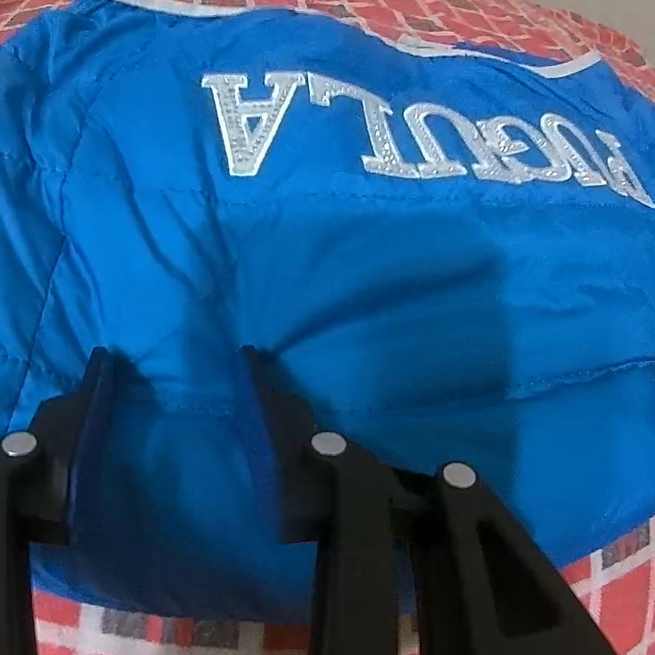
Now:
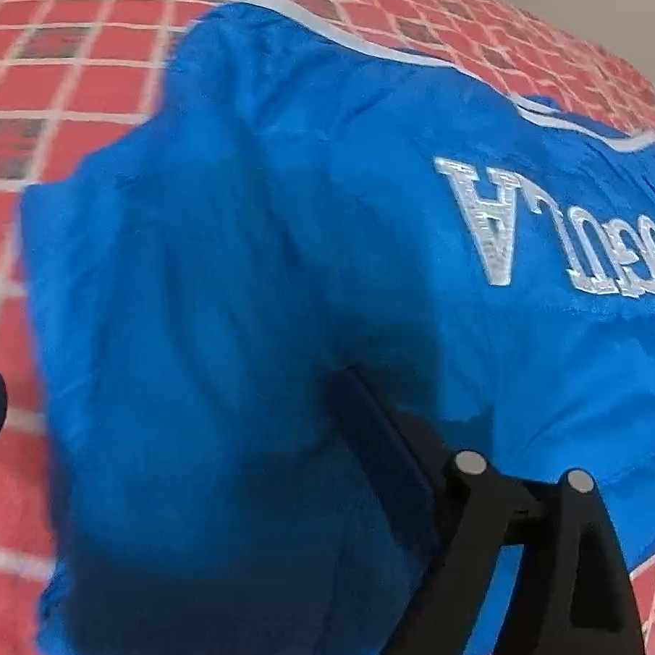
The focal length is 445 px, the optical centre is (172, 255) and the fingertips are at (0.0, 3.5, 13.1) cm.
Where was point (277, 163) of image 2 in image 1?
[47, 108]
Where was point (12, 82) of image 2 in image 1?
out of view
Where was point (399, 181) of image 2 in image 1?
[151, 101]
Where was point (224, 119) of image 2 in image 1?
[8, 81]
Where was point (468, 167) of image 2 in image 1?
[239, 77]
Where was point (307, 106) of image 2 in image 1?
[102, 62]
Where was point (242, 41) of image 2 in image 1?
[55, 21]
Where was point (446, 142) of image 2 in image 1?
[226, 61]
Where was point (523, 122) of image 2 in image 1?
[376, 45]
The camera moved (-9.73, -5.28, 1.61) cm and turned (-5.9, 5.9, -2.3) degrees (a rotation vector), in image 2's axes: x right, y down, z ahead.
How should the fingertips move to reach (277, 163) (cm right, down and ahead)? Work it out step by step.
Same point in image 1: (47, 108)
Lens distortion: small
Without the rotation = (47, 108) rotated by (5.9, -5.9, 2.3) degrees = (-3, 42)
Shift in x = -3 - 277 = -280 px
Pixels from centre = -3 - 172 = -175 px
Depth = (focal length · move right - pixels from centre · move ahead) / shift = (445 · (-9.73) - (-175) · 1.61) / (-280) = (-4329.85 - (-281.75)) / (-280) = -4048.1 / (-280) = 14.5 cm
Right of the camera = (x - centre x) · depth / focal length = (277 - 172) · 14.5 / 445 = 3.4 cm
Down from the camera = (y - centre y) · depth / focal length = (163 - 255) · 14.5 / 445 = -3.0 cm
From the fingertips = (right, down, depth) - fingertips = (3.4, -3.0, 14.5) - (0.0, 3.5, 13.1) = (3.4, -6.5, 1.4) cm
If I closed now, would that point be between the fingertips? no
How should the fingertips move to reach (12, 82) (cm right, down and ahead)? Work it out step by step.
Same point in image 1: out of view, so can't triangulate
Estimated depth ≈ 23.9 cm
Right of the camera ≈ -9.6 cm
Down from the camera ≈ -10.3 cm
From the fingertips = (right, down, depth) - fingertips = (-9.6, -10.3, 23.9) - (0.0, 3.5, 13.1) = (-9.6, -13.8, 10.8) cm
If I closed now, would that point be between the fingertips? no
